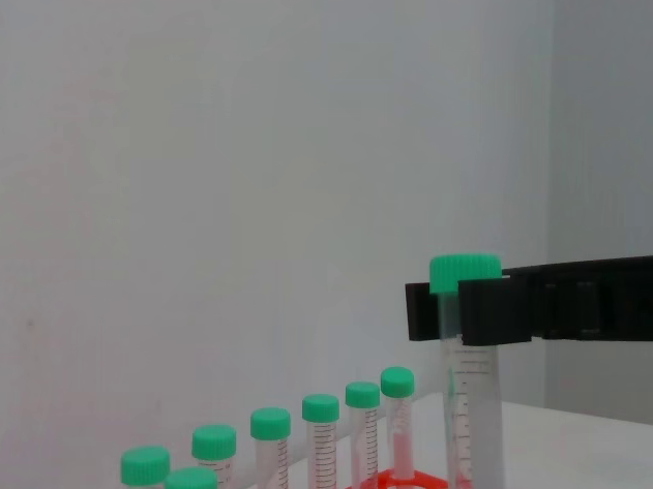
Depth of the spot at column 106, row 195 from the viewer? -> Approximately 44.8 cm
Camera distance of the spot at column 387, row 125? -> Approximately 70.9 cm
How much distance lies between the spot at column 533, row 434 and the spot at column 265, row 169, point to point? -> Approximately 38.2 cm
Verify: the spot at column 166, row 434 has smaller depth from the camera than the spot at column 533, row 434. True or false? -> True
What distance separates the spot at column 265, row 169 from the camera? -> Approximately 56.7 cm
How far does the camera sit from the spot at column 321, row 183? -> Approximately 62.6 cm
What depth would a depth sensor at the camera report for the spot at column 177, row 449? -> Approximately 49.6 cm
